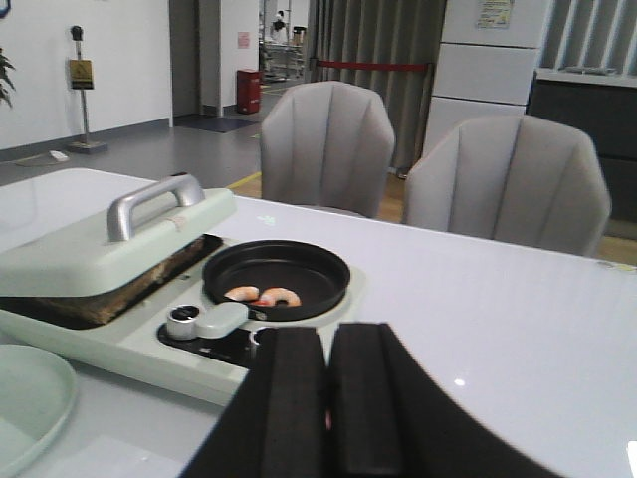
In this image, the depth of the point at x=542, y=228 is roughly 1.23 m.
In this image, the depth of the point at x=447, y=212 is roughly 1.31 m.
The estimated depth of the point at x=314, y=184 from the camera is 1.87 m.
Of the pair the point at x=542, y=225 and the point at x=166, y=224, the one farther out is the point at x=542, y=225.
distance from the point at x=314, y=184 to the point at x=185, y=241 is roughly 1.37 m
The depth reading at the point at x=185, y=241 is 0.53 m.
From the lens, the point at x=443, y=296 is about 0.68 m away.
